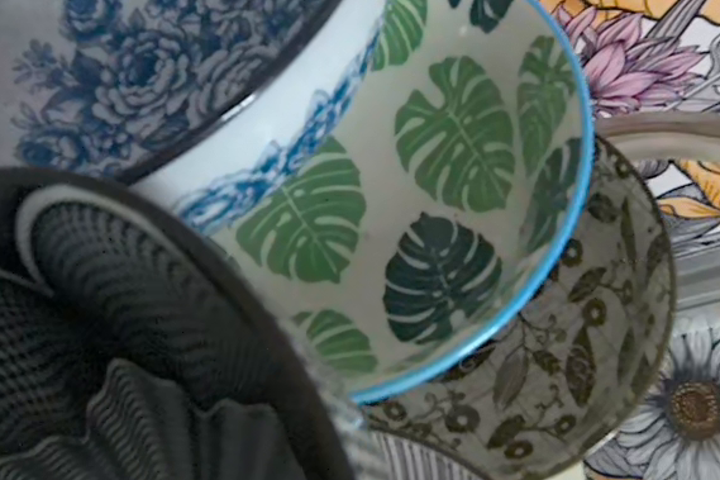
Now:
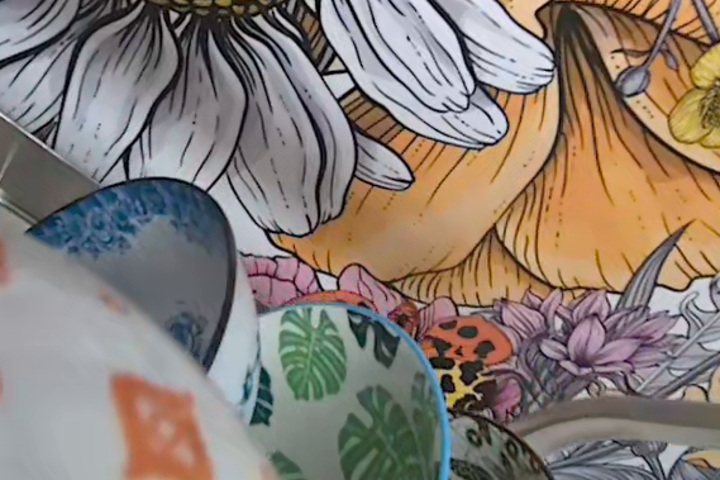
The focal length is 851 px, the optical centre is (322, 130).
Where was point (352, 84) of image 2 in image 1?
out of view
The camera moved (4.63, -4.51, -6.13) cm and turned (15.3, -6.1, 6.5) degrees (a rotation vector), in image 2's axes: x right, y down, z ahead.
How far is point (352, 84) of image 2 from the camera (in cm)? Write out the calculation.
In image 1: out of view, so can't triangulate
Depth by eye ~ 37.7 cm
